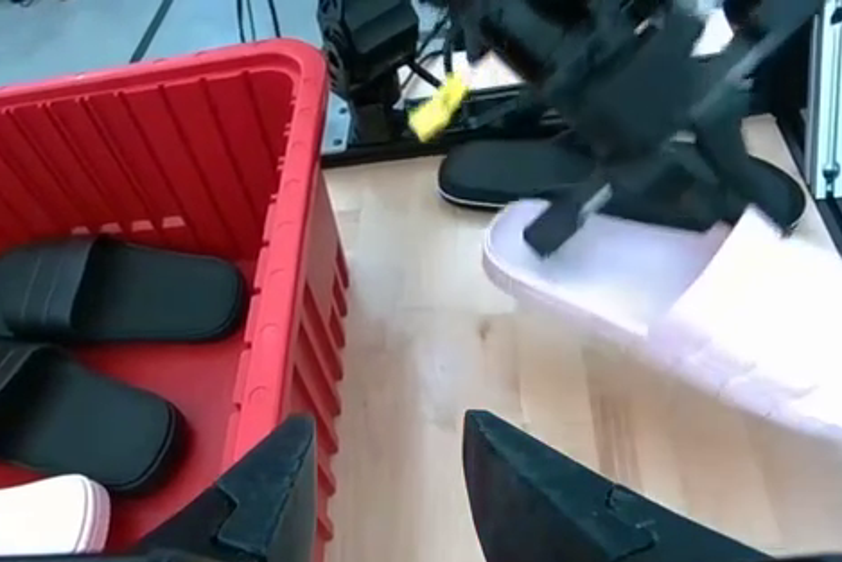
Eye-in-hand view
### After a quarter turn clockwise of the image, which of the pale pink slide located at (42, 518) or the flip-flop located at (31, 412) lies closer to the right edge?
the flip-flop

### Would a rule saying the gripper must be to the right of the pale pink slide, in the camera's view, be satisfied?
yes

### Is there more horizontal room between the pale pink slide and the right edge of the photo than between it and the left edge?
yes

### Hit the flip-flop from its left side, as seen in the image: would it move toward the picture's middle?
yes

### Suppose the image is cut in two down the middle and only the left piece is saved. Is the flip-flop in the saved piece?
yes

